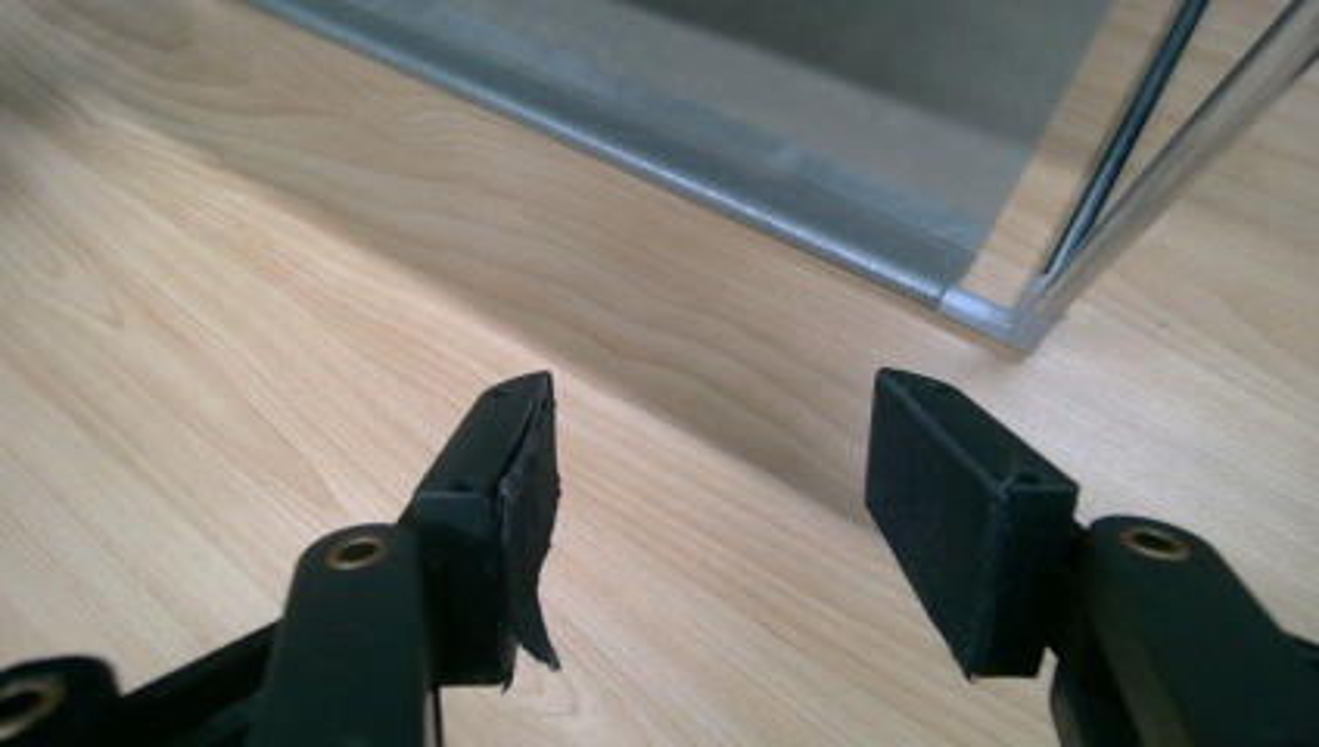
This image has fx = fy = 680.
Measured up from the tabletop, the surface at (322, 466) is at 0 millimeters.
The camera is 236 millimeters above the tabletop.
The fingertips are 128 millimeters off the tabletop.
